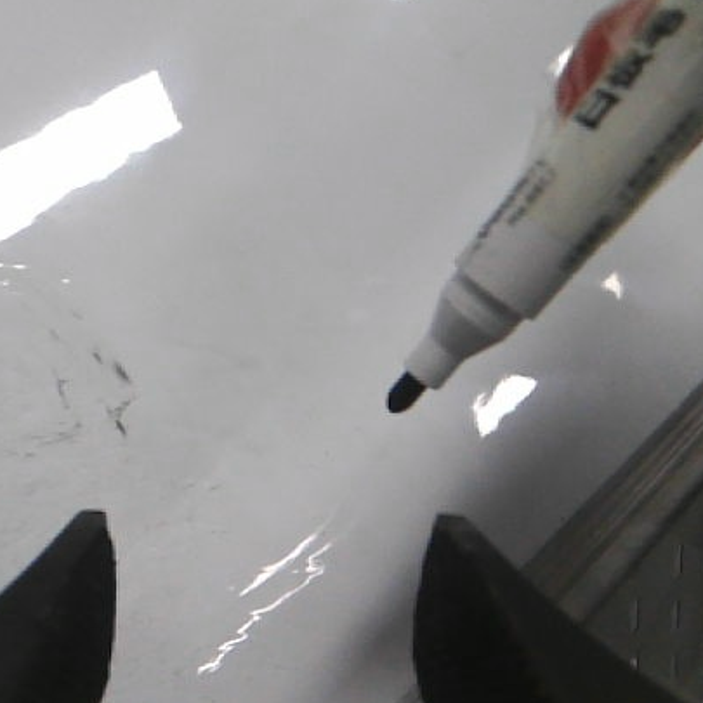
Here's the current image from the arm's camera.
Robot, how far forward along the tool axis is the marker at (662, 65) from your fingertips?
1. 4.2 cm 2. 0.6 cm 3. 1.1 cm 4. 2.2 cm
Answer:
4. 2.2 cm
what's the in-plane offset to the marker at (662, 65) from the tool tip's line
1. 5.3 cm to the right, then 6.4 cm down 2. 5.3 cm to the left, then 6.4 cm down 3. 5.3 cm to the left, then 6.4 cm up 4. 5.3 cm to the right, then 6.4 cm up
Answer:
4. 5.3 cm to the right, then 6.4 cm up
